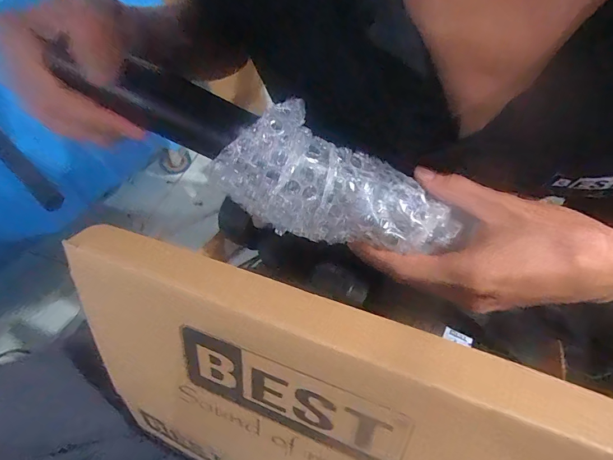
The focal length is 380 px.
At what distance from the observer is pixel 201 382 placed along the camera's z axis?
214 millimetres

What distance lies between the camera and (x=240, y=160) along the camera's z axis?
211 mm

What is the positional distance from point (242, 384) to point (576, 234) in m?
0.203

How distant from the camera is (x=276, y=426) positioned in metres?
0.207

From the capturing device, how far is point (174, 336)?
0.201 m

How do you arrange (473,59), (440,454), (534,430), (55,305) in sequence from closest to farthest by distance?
(534,430) → (440,454) → (473,59) → (55,305)

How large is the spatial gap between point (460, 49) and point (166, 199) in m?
0.778

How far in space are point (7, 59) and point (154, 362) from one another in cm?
57.9

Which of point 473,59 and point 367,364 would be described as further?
point 473,59

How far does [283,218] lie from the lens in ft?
0.770

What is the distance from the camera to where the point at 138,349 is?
22.0 centimetres

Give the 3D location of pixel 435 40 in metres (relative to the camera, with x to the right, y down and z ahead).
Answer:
(0.071, -0.104, 0.206)

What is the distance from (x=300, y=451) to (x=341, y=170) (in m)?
0.162

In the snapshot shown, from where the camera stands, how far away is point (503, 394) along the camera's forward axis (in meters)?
0.140

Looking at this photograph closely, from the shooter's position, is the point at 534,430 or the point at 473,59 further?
the point at 473,59

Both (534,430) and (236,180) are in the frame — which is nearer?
(534,430)

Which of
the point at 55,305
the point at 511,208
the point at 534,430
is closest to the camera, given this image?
the point at 534,430

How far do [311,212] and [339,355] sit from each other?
9.7 centimetres

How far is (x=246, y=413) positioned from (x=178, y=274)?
0.300 feet

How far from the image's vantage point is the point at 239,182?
0.722 ft

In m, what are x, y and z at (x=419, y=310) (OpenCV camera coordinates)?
(0.112, 0.080, 0.375)

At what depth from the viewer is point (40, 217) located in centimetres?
72.2

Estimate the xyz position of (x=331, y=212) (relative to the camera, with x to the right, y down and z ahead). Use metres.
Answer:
(0.015, -0.011, 0.234)
